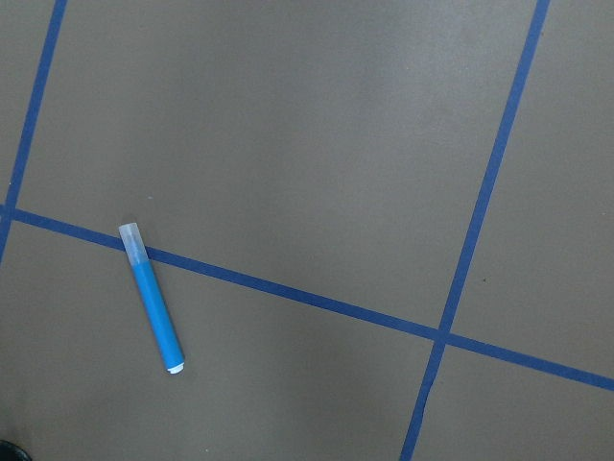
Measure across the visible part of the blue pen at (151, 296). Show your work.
Physical size ~ 13.3 cm
Edge pixels: (126, 224), (177, 371)
Apparent size = sqrt((177 - 126)**2 + (371 - 224)**2) = 156 px
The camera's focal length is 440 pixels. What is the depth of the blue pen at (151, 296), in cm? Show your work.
Depth = focal length * physical size / apparent size = 440 * 13.3 / 156 = 37.5 cm
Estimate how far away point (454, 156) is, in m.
0.380
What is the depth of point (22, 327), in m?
0.390
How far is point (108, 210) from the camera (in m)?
0.387
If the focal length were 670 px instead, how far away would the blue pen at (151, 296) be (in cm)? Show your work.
Depth = focal length * physical size / apparent size = 670 * 13.3 / 156 = 57.1 cm
